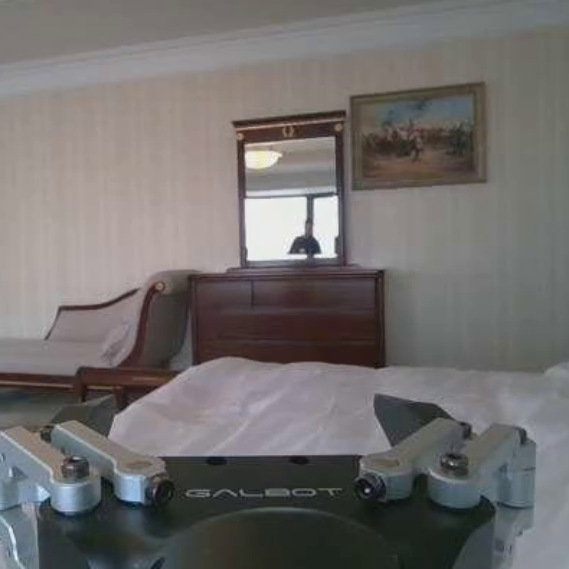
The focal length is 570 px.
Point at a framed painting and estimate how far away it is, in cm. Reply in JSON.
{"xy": [417, 136], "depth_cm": 352.6}
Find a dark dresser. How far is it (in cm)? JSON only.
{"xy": [307, 313], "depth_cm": 329.1}
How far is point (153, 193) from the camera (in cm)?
401.8
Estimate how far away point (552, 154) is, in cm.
333.2
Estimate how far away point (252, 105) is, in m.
3.803
